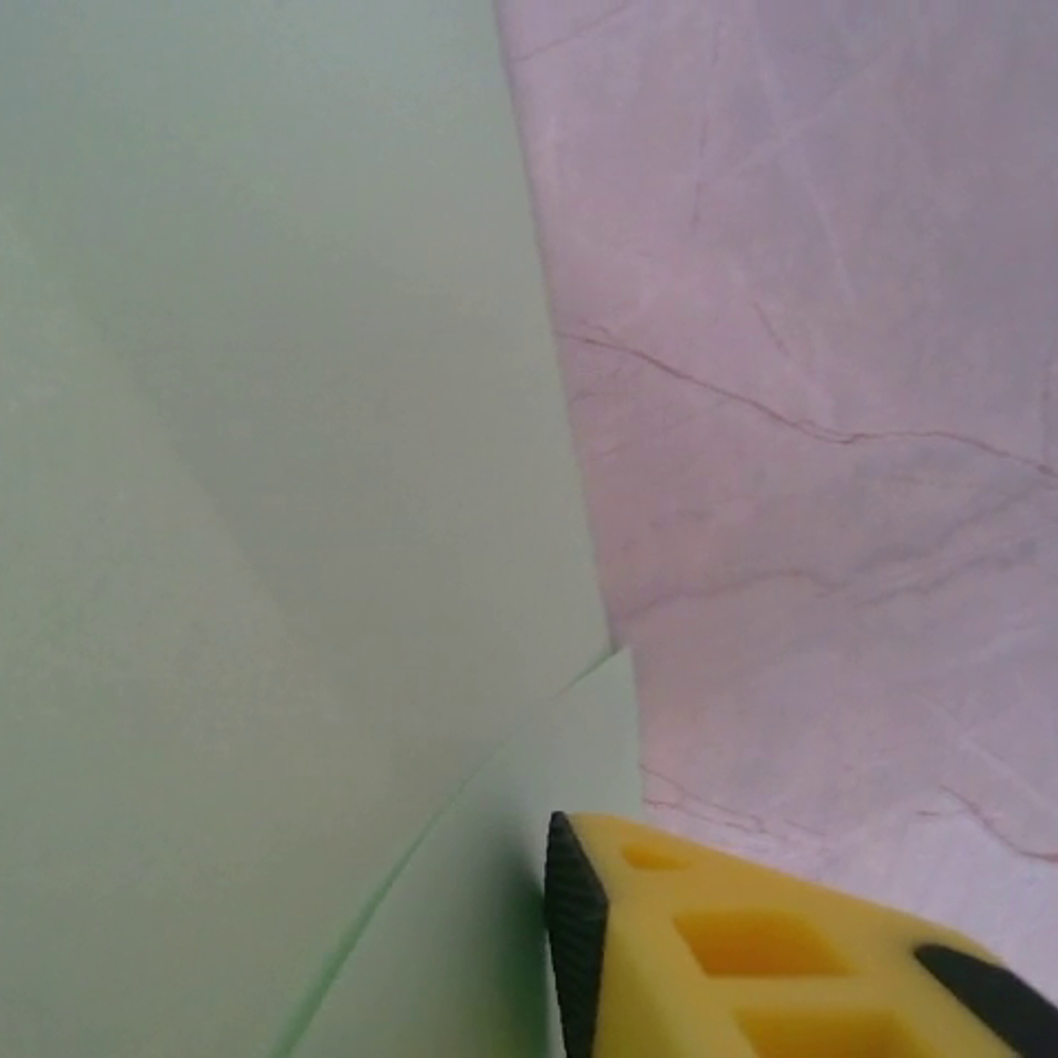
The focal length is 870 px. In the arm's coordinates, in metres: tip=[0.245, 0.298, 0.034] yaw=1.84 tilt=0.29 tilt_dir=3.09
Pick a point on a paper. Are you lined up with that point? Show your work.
Paper: pixel (155, 545)
Spot straight below the gripper: (426, 834)
Gap right in the picture ~ -0.028 m
Gap up in the picture ~ 0.035 m
Picture right, in the arm's axes = (cos(yaw), sin(yaw)) = (cos(1.84), sin(1.84)) = (-0.266, 0.964)
Picture up, in the arm's axes = (-sin(yaw), cos(yaw)) = (-0.964, -0.266)
Move = gap right * picture right + gap up * picture up = -0.028 * (-0.266, 0.964) + 0.035 * (-0.964, -0.266) = (-0.026, -0.036) m
New position = tip + move = (0.245, 0.298) + (-0.026, -0.036) = (0.219, 0.262) m
Length of the move = sqrt((-0.026)**2 + (-0.036)**2) = 0.044 m
Lined up (within 0.02 m)? 0.044 >= 0.02, so no
